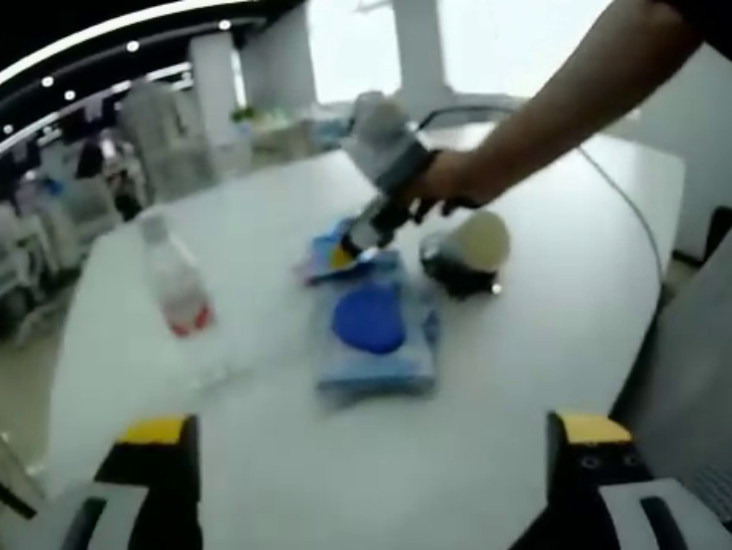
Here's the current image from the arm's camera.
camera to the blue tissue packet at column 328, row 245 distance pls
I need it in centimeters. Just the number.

40.6

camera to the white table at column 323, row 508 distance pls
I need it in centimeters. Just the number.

19.0

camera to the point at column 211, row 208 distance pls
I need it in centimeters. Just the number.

85.1

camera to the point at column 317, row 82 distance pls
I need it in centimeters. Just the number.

429.9

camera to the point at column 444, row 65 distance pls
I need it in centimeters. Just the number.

264.0

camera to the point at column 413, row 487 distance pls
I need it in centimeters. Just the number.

19.8

